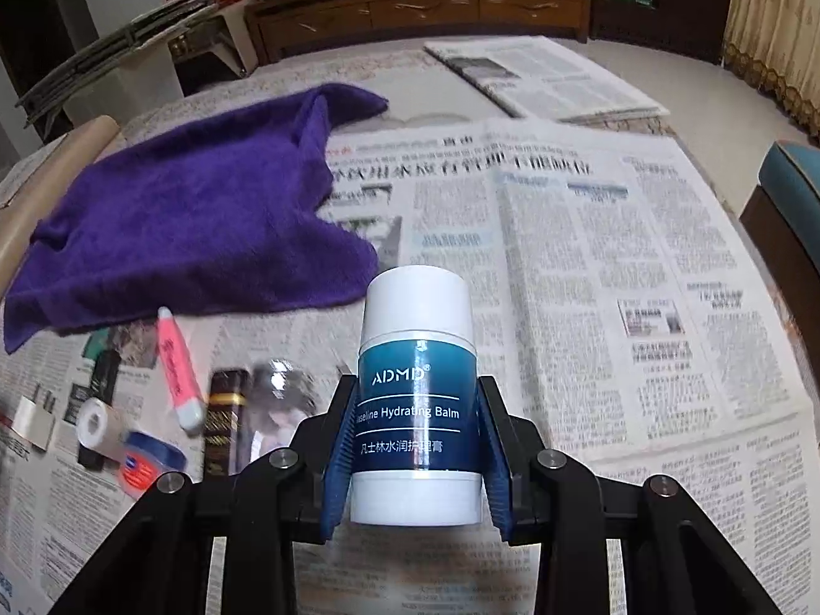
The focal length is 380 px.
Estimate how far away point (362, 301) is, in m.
0.205
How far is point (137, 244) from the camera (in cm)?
25.6
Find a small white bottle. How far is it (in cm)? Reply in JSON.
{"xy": [414, 475], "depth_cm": 8.0}
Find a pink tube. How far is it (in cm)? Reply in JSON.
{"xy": [187, 399], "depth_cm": 16.5}
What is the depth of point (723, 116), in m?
1.162
